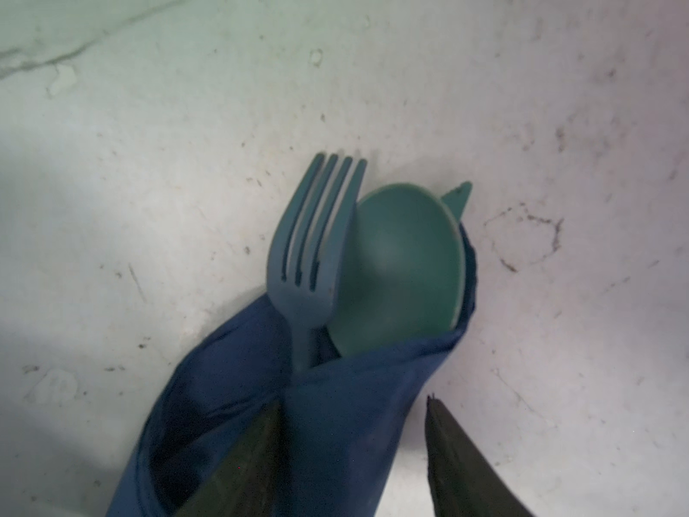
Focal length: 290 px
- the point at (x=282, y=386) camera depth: 9 cm
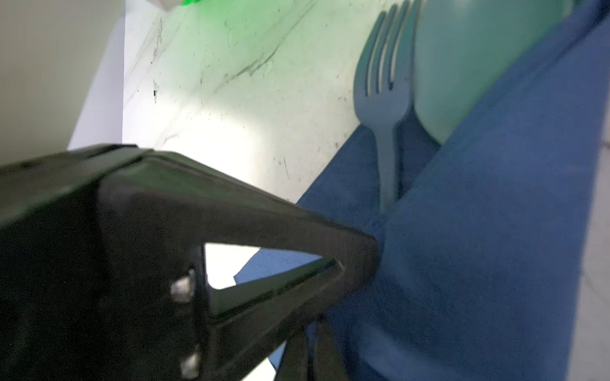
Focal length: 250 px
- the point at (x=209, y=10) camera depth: 20 cm
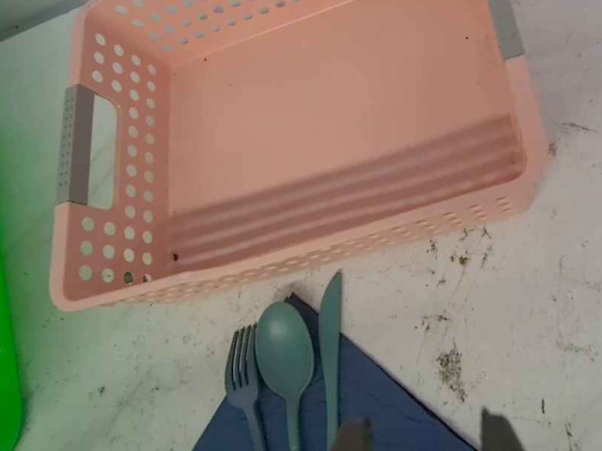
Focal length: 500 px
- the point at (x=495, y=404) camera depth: 28 cm
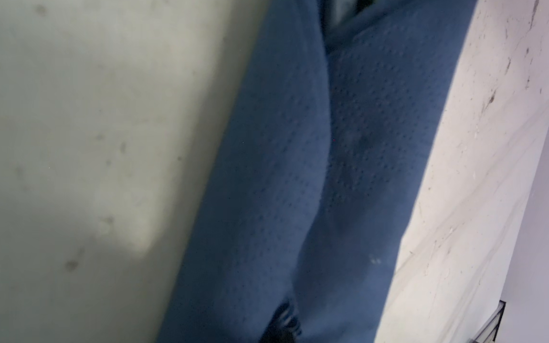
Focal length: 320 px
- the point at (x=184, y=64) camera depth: 6 cm
